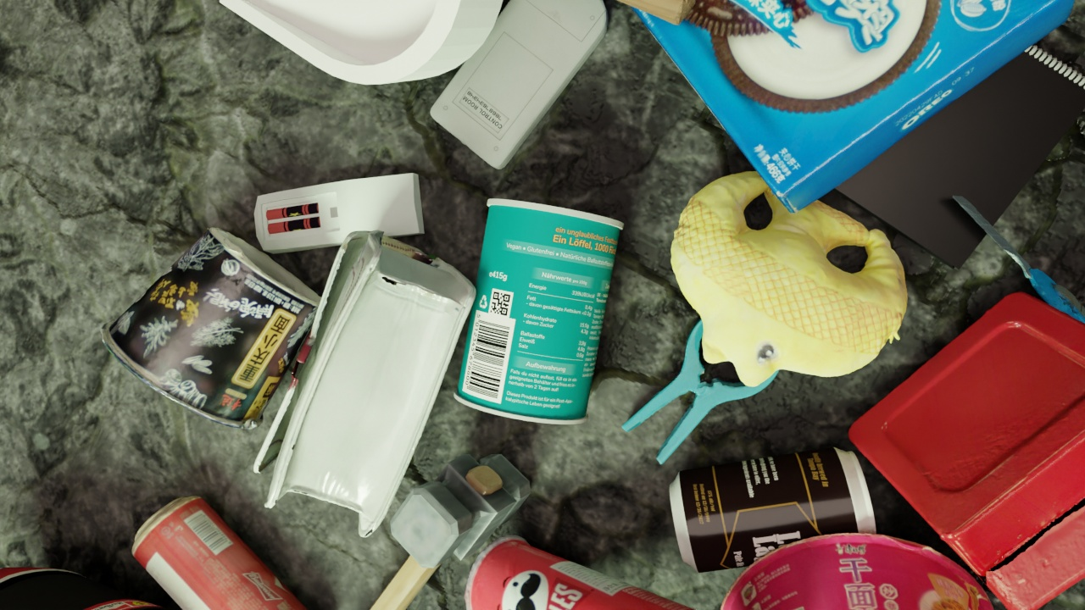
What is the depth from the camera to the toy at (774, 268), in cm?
53.9
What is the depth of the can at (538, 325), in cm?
56.5
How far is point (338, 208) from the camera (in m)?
0.626
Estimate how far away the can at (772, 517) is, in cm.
54.8
